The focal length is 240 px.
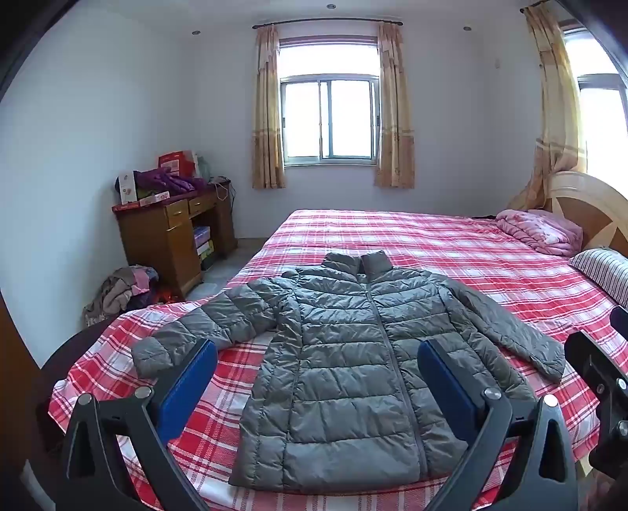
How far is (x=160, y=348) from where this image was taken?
376 mm

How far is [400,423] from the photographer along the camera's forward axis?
0.282 meters

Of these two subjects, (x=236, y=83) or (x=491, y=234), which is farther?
(x=236, y=83)

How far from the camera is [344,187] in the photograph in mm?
2340

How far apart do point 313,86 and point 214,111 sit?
3.642 ft

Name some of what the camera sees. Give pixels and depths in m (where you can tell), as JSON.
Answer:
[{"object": "grey quilted puffer jacket", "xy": [345, 365], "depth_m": 0.399}, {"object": "striped pillow", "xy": [604, 271]}, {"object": "brown wooden bench", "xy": [172, 239], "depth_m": 1.505}, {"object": "wooden headboard", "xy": [588, 204]}, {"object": "folded pink quilt", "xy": [537, 231]}]

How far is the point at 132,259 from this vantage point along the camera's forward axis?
1579mm

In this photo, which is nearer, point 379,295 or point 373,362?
point 373,362

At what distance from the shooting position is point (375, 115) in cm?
203.2

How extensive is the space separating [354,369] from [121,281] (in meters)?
1.653

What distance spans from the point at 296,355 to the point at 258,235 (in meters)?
2.364

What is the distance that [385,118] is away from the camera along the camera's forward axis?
192.7 cm

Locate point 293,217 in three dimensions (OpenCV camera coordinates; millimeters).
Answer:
(-142, -332, 1499)

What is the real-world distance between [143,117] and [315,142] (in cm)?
177.4

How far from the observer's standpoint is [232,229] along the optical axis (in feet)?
8.274

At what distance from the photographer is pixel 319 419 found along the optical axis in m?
0.303

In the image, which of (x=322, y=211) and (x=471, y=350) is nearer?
(x=471, y=350)

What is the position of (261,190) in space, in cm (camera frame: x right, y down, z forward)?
(-57.4, -83.9, 241.8)
